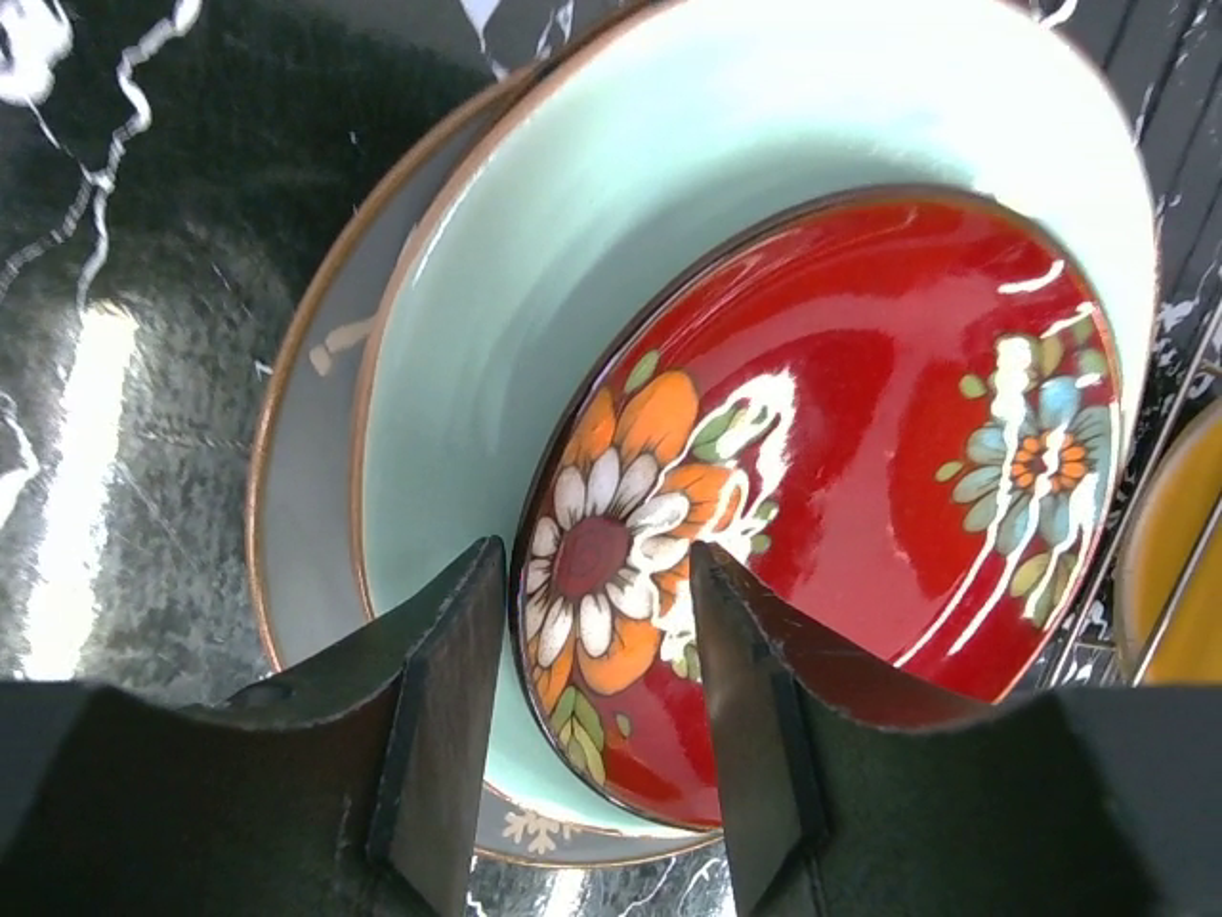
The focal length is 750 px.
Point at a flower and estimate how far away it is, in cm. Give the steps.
Position in the image: (604, 577)
Edges: (536, 684), (696, 395)
Apparent span = √((696 − 536)² + (684 − 395)²) = 330 px
Actual span ≈ 6.7 cm
Distance from the camera = focal length × actual span / apparent span = 750 × 6.7 / 330 = 15.2 cm
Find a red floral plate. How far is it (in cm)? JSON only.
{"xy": [867, 402], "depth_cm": 16.9}
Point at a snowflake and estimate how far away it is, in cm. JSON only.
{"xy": [537, 831], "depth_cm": 19.5}
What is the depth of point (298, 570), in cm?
14.2
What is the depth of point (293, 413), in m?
0.136
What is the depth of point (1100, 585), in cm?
30.7
